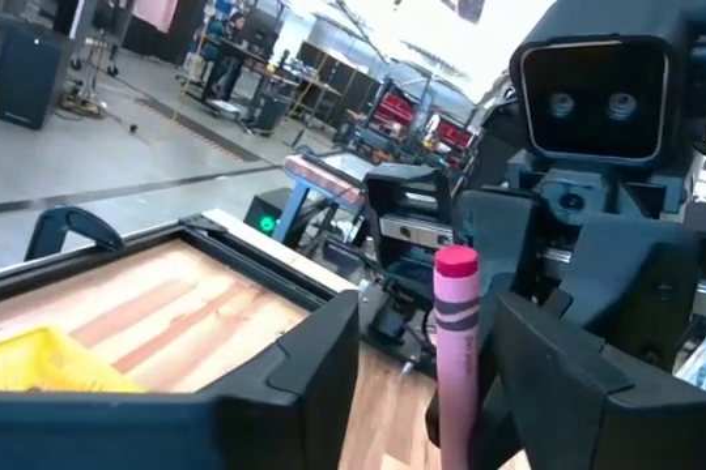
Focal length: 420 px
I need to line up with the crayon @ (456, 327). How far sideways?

0.3 cm to the right

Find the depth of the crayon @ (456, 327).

8.4 cm

